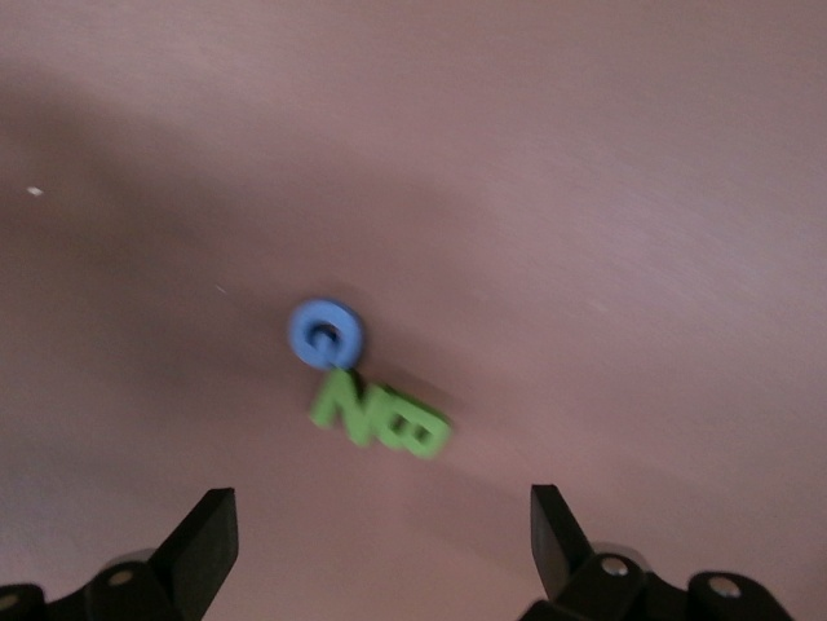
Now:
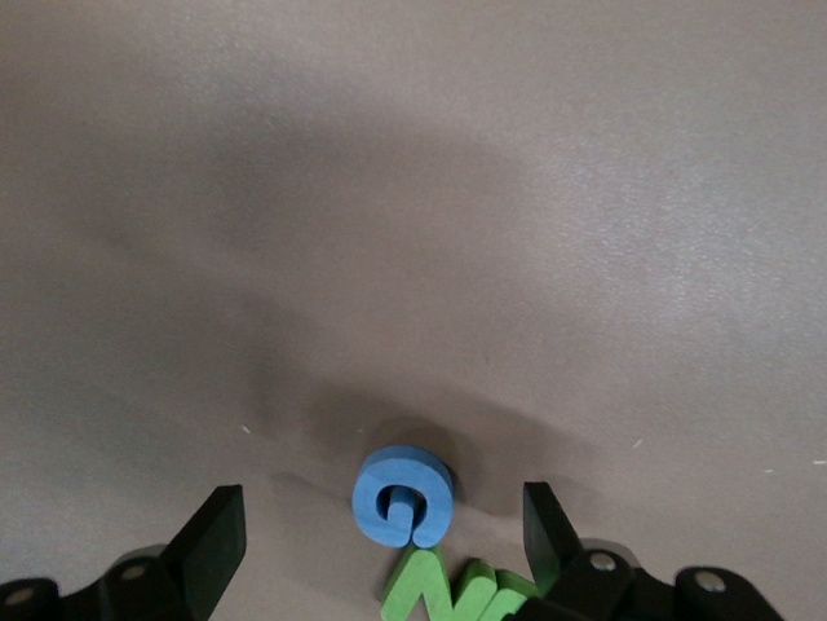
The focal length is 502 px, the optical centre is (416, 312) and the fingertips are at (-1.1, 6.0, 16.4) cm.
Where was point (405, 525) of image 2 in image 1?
[325, 351]
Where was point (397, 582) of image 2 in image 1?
[321, 395]
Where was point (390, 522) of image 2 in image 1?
[315, 347]
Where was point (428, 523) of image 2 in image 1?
[343, 351]
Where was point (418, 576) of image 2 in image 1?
[336, 388]
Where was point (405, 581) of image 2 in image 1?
[326, 392]
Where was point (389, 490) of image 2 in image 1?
[316, 328]
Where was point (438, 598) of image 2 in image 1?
[352, 406]
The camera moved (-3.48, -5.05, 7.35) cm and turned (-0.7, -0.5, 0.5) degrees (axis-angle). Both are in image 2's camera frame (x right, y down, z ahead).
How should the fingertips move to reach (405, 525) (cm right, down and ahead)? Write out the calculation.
Same point in image 1: (325, 351)
Lens distortion: small
Corrected for the turn = (325, 351) rotated by (0.7, 0.5, -0.5) degrees = (330, 346)
Parallax in y = 346 − 525 = -179 px
Pixels from centre = 346 − 312 = 34 px
Depth = (focal length × move down − pixels from centre × move ahead) ÷ parallax = (502 × (-5.05) − 34 × 7.35) ÷ (-179) = (-2535.1 − 249.9) ÷ (-179) = -2785 ÷ (-179) = 15.6 cm
Right of the camera = (x − centre x) × depth ÷ focal length = (405 − 416) × 15.6 ÷ 502 = -0.3 cm
Down from the camera = (y − centre y) × depth ÷ focal length = (525 − 312) × 15.6 ÷ 502 = 6.6 cm
From the fingertips = (right, down, depth) − fingertips = (-0.3, 6.6, 15.6) − (-1.1, 6.0, 16.4) = (0.8, 0.6, -0.8) cm
Would closing now pinch that exact spot? yes
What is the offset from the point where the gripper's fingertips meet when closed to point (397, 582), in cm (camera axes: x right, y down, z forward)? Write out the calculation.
Same point in image 1: (321, 395)
Lens distortion: small
Corrected for the turn = (321, 395) rotated by (0.7, 0.5, -0.5) degrees = (326, 389)
Parallax in y = 389 − 582 = -193 px
Pixels from centre = 389 − 312 = 77 px
Depth = (focal length × move down − pixels from centre × move ahead) ÷ parallax = (502 × (-5.05) − 77 × 7.35) ÷ (-193) = (-2535.1 − 565.95) ÷ (-193) = -3101.05 ÷ (-193) = 16.1 cm
Right of the camera = (x − centre x) × depth ÷ focal length = (397 − 416) × 16.1 ÷ 502 = -0.6 cm
Down from the camera = (y − centre y) × depth ÷ focal length = (582 − 312) × 16.1 ÷ 502 = 8.7 cm
From the fingertips = (right, down, depth) − fingertips = (-0.6, 8.7, 16.1) − (-1.1, 6.0, 16.4) = (0.5, 2.7, -0.3) cm
Would closing now pinch that exact spot? no
